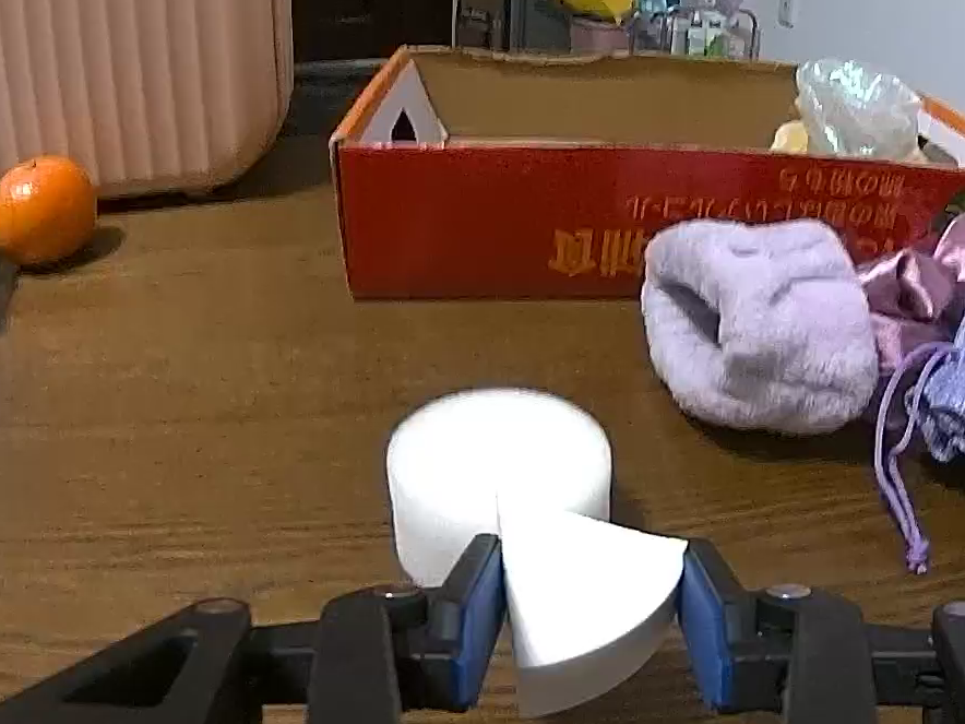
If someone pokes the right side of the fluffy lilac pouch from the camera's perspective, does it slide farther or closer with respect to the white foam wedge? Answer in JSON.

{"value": "closer"}

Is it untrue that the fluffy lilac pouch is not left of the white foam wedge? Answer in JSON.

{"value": "no"}

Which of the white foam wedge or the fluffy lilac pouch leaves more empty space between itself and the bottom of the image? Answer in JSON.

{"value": "the fluffy lilac pouch"}

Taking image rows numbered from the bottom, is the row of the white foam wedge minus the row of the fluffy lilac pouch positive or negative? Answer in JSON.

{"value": "negative"}

